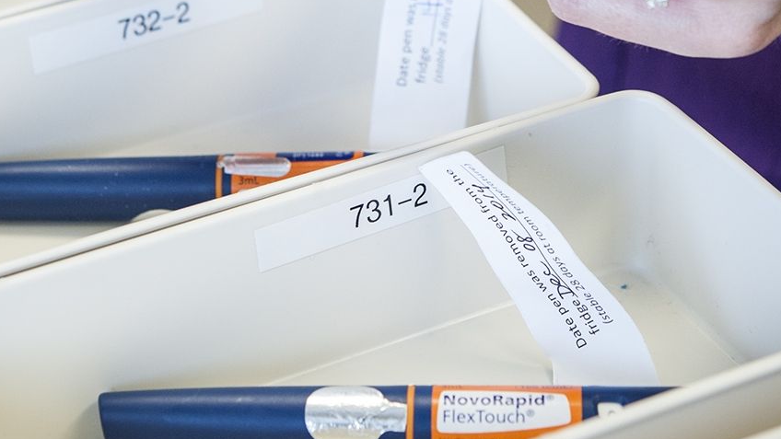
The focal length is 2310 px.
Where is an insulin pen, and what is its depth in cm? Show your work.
Pixel: (343, 423)
Endpoints: (105, 428), (667, 388)
Apparent span = √((667 - 105)² + (428 - 388)²) = 563 px
Physical span ≈ 13.9 cm
Depth = focal length · physical span / apparent span = 2310 · 13.9 / 563 = 57.0 cm
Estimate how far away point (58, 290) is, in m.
0.576
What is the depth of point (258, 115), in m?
0.719
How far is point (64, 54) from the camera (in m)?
0.688
